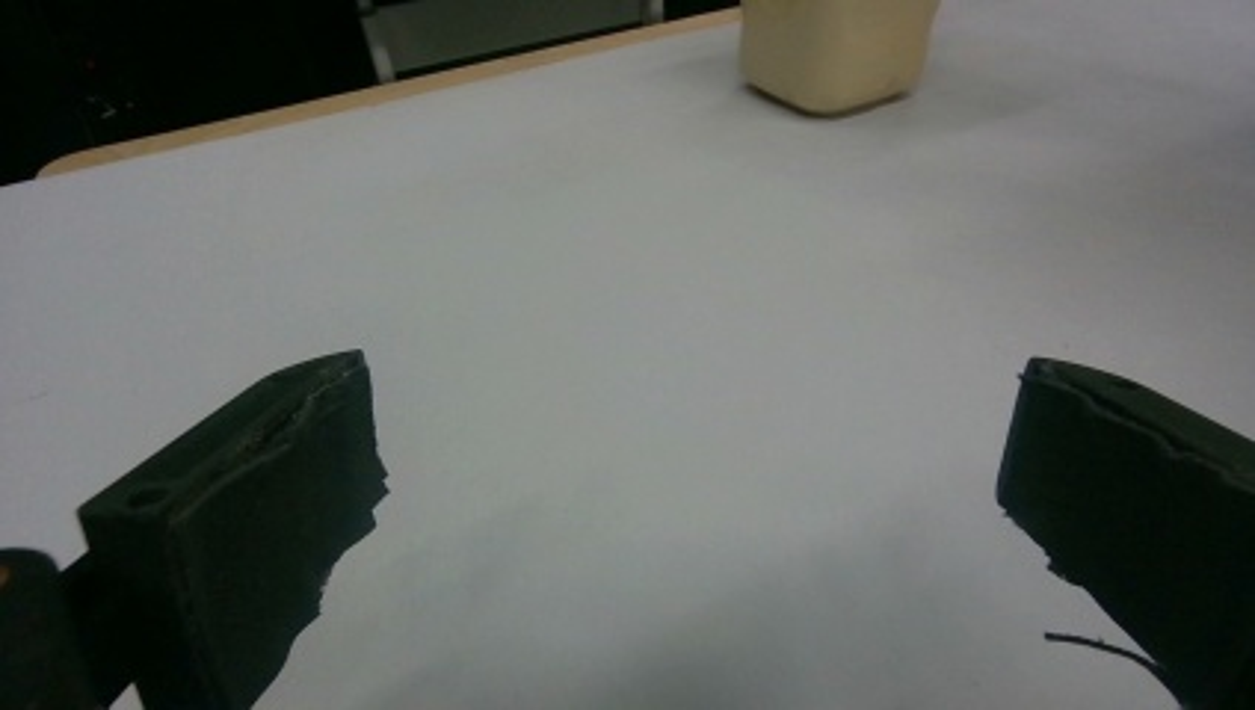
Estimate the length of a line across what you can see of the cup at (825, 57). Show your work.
Real size ≈ 9.7 cm
Edges: (741, 57), (924, 57)
Size in pixels = 924 - 741 = 183 px
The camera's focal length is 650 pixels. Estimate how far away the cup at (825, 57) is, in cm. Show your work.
Depth = focal length × real size / size in pixels = 650 × 9.7 / 183 = 34.5 cm
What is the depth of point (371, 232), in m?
0.285
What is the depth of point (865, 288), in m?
0.233
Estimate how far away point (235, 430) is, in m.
0.069
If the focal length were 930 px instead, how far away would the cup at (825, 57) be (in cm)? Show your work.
Depth = focal length × real size / size in pixels = 930 × 9.7 / 183 = 49.3 cm
